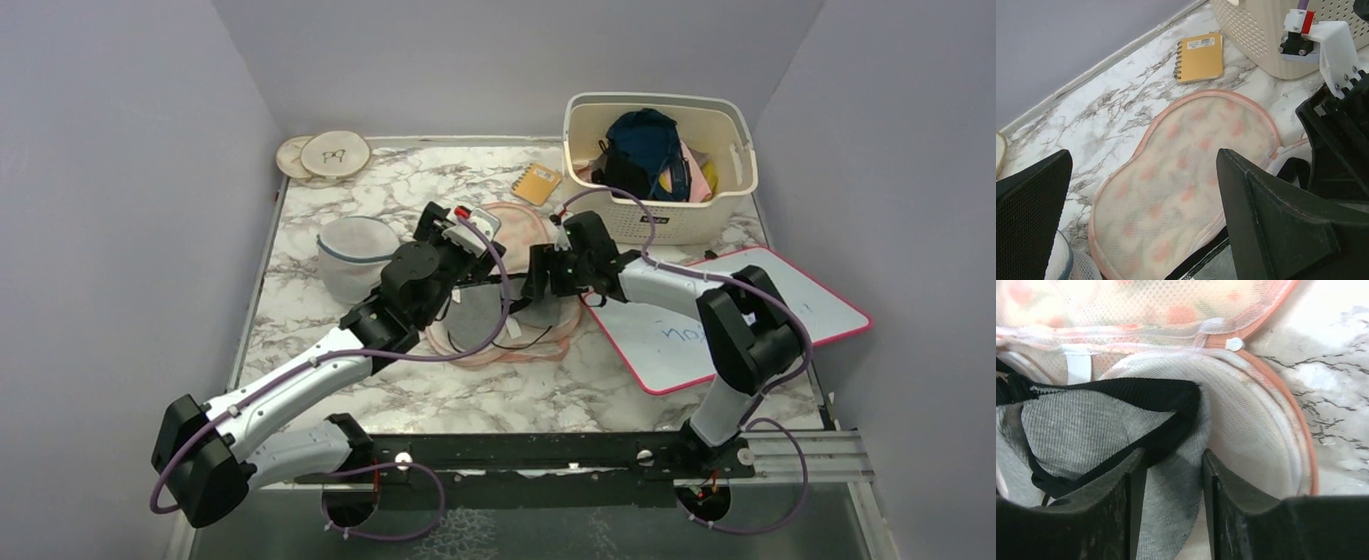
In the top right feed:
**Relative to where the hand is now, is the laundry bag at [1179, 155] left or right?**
Right.

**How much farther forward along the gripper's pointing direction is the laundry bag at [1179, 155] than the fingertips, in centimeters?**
Roughly 16.3 cm.

